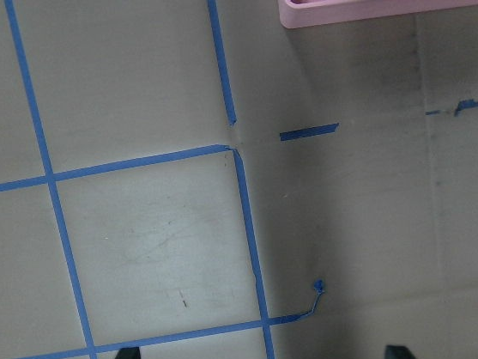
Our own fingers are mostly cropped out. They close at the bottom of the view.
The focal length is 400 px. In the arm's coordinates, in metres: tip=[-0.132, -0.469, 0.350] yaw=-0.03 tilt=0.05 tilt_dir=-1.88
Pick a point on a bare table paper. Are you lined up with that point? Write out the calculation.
Bare table paper: at (154, 241)
Where the gripper would land: (247, 210)
Offset right in the image ~ -0.122 m
Offset up in the image ~ -0.041 m
Image right, in the arm's axes = (cos(yaw), sin(yaw)) = (cos(-0.03), sin(-0.03)) = (1.000, -0.030)
Image up, in the arm's axes = (-sin(yaw), cos(yaw)) = (0.030, 1.000)
Move = offset right * image right + offset up * image up = -0.122 * (1.000, -0.030) + (-0.041) * (0.030, 1.000) = (-0.123, -0.037) m
Target = tip + move = (-0.132, -0.469) + (-0.123, -0.037) = (-0.255, -0.506) m
Length of the move = sqrt((-0.123)**2 + (-0.037)**2) = 0.128 m
Lined up (within 0.02 m)? 0.128 >= 0.02, so no
